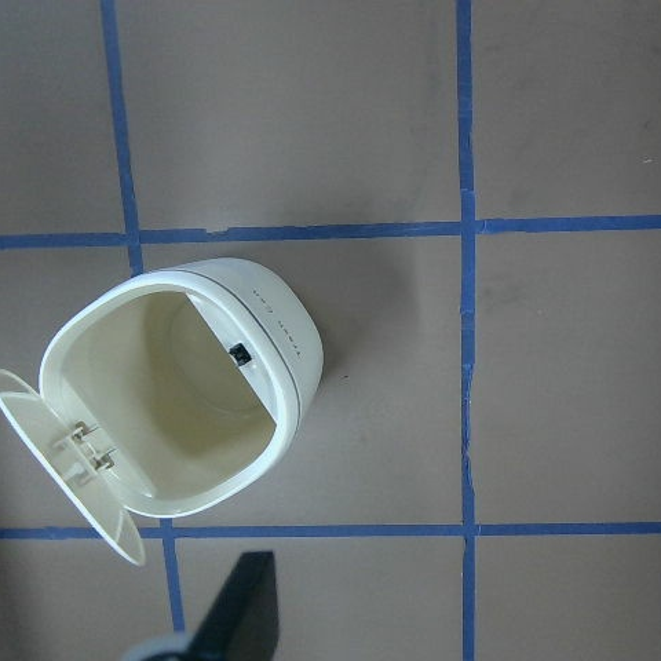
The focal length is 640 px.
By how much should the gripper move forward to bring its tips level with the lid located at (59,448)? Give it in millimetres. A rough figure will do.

175

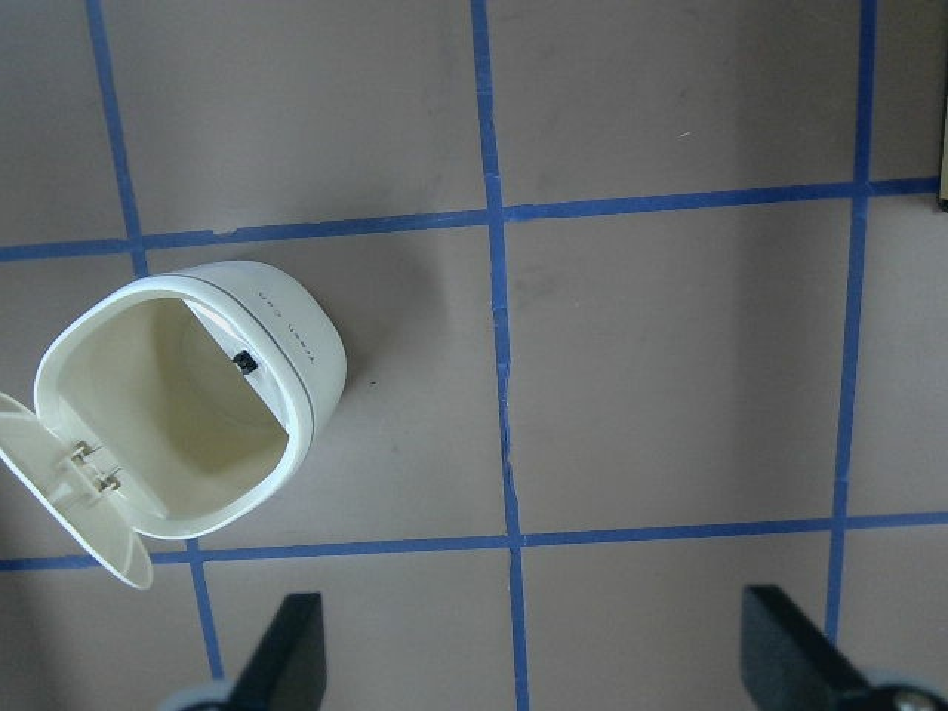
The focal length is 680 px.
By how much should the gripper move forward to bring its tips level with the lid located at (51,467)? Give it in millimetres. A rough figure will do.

172

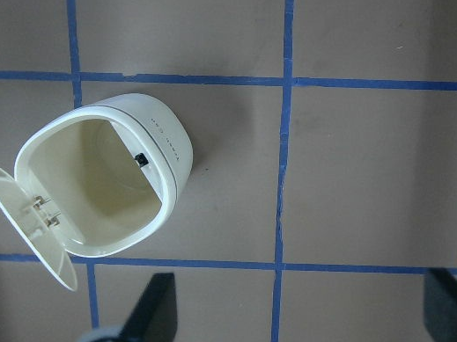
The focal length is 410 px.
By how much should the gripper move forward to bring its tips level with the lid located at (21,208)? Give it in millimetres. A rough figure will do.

182

